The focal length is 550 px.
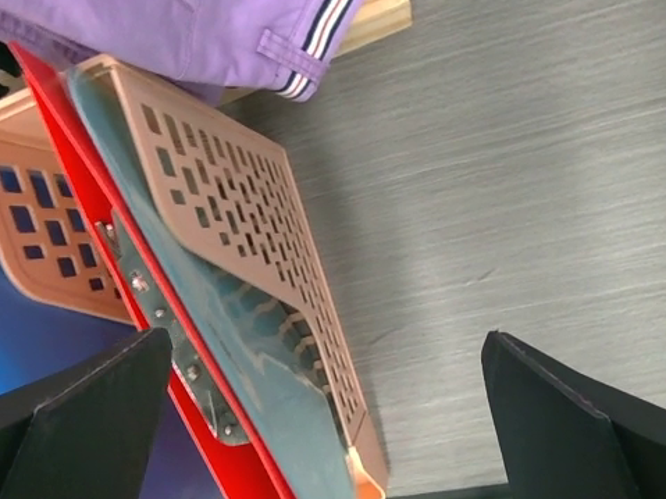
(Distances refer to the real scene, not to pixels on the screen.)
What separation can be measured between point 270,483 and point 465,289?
316 mm

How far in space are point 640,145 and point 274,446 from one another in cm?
40.3

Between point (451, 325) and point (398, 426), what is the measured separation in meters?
0.104

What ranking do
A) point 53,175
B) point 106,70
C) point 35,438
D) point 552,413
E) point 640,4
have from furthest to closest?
1. point 640,4
2. point 53,175
3. point 106,70
4. point 552,413
5. point 35,438

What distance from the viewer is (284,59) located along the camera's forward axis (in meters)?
0.298

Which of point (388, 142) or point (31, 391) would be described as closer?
point (31, 391)

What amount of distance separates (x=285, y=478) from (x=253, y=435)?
0.067 feet

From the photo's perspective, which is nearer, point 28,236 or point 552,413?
point 552,413

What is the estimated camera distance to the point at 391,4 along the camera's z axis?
42.8 centimetres

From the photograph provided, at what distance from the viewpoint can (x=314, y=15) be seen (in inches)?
11.89

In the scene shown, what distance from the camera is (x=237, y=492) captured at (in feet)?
0.614

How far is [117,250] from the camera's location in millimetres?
192

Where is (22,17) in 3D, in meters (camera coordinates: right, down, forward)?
(-0.107, -0.080, 0.189)

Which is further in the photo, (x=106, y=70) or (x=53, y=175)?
(x=53, y=175)

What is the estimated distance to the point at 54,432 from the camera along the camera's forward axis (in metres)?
0.087

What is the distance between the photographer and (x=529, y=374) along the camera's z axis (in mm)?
114

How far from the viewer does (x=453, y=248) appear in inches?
18.67

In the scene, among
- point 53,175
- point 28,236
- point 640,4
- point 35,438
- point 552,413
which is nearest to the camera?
point 35,438

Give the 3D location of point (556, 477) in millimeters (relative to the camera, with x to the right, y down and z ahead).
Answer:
(42, 43, 99)

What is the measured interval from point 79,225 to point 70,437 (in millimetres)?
239

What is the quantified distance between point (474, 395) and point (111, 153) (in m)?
0.378

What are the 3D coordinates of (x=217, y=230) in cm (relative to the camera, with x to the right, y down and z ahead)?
(-5.9, -1.0, 28.2)

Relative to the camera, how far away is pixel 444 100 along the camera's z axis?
47.2 cm
